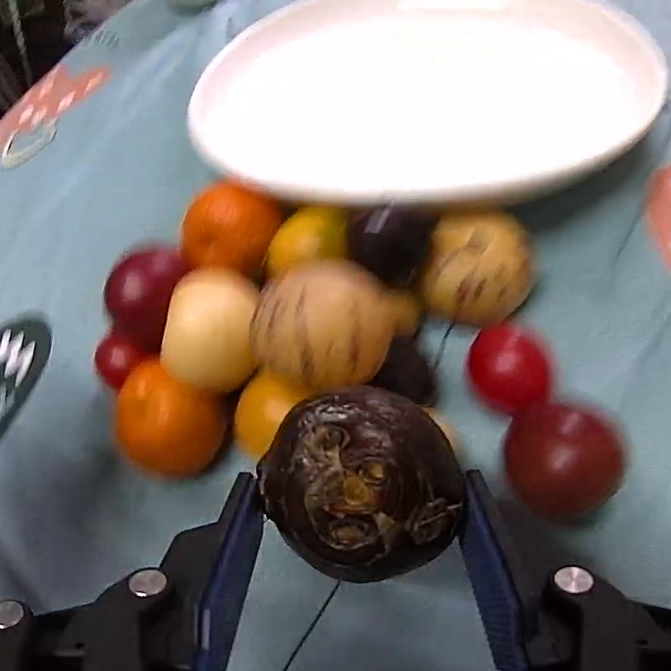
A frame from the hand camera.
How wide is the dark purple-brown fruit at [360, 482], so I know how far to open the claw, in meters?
Roughly 0.044m.

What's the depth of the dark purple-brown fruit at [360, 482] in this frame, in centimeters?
That's 10.2cm.

